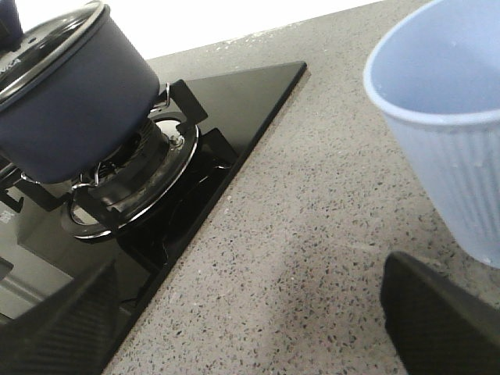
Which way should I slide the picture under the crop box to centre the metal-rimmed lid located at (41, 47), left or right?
Right.
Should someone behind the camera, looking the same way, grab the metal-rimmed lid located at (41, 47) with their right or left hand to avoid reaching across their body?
Left.
